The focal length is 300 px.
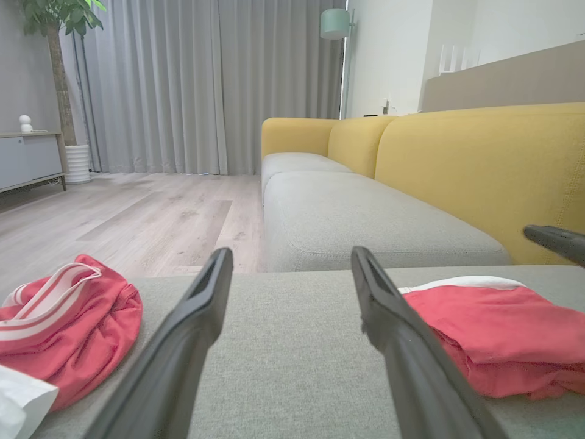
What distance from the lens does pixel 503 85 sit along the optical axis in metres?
1.213

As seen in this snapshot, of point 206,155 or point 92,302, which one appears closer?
point 92,302

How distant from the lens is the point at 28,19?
96.46 inches

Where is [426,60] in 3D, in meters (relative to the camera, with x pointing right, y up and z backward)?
(0.783, 0.930, -1.758)

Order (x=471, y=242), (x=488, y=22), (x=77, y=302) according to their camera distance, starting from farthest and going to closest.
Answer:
1. (x=488, y=22)
2. (x=471, y=242)
3. (x=77, y=302)

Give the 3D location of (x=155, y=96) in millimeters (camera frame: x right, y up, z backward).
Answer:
(-1549, 1386, -3374)

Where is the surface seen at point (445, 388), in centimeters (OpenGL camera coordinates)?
(3.4, -3.7, -6.3)

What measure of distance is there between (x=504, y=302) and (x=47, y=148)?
3.004m

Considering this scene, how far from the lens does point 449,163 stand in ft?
3.408

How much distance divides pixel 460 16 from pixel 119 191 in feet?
9.062

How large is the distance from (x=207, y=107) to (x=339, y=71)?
1.583 metres

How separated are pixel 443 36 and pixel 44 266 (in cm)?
235.1

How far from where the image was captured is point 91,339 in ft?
0.823

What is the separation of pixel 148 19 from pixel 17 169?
217.1 centimetres

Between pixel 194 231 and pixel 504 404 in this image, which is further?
pixel 194 231

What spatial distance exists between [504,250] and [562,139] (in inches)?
11.02

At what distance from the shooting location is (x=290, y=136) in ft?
9.263

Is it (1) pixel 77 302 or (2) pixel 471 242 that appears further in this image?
(2) pixel 471 242

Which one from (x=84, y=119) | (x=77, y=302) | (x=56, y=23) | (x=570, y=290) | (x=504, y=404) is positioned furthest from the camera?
(x=84, y=119)

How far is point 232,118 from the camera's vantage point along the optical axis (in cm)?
352.8

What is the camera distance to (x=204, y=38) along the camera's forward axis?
128.61 inches

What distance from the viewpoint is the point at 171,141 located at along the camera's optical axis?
3.514 meters

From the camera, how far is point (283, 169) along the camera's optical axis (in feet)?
5.795
